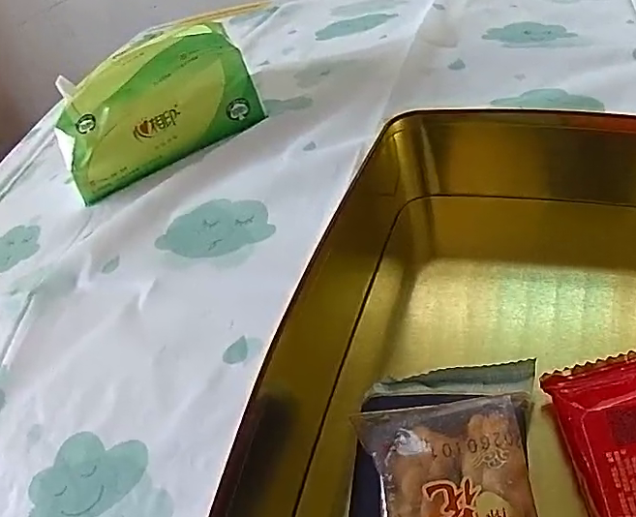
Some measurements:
the spot at pixel x=328, y=441 or the spot at pixel x=395, y=58 farther away: The spot at pixel x=395, y=58
3D distance between the spot at pixel x=507, y=349 and the spot at pixel x=91, y=211: 29.0 cm
Euclidean the spot at pixel x=395, y=58–the spot at pixel x=523, y=516: 35.4 cm
the spot at pixel x=507, y=349 depth: 20.9 cm
dist the spot at pixel x=530, y=243 to the spot at pixel x=43, y=177: 39.4 cm
